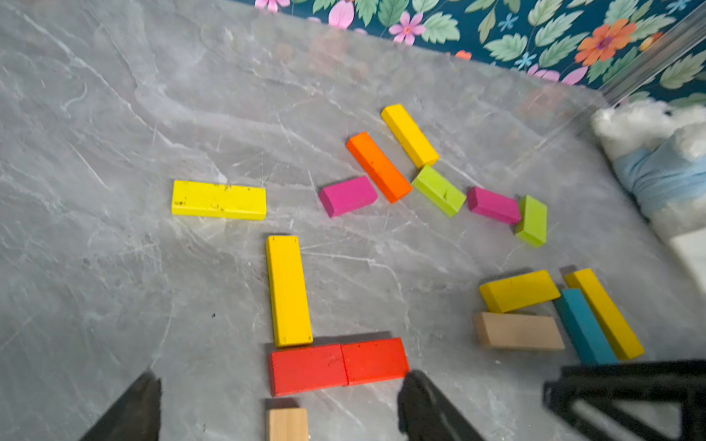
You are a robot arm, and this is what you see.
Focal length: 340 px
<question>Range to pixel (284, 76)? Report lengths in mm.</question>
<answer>I'd say 442 mm.</answer>
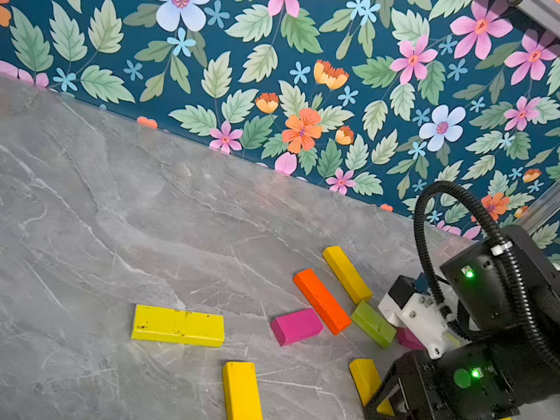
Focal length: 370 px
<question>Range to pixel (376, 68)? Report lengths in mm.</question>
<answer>I'd say 620 mm.</answer>
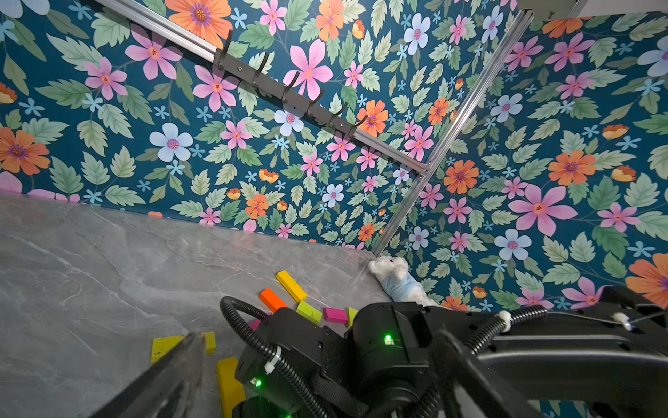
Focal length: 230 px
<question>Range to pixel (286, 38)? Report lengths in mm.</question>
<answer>I'd say 537 mm.</answer>
